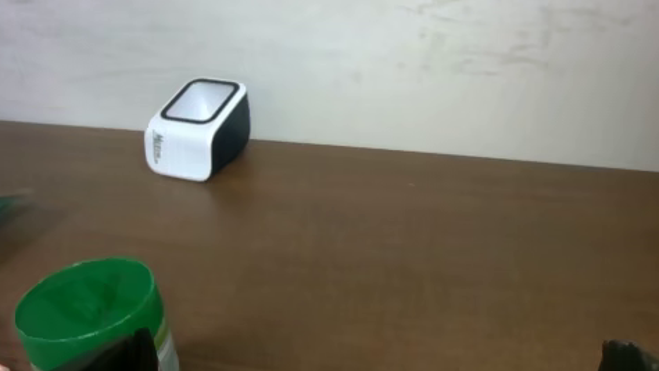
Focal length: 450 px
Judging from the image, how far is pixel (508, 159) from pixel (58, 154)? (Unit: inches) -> 23.3in
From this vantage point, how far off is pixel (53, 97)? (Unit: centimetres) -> 69.4cm
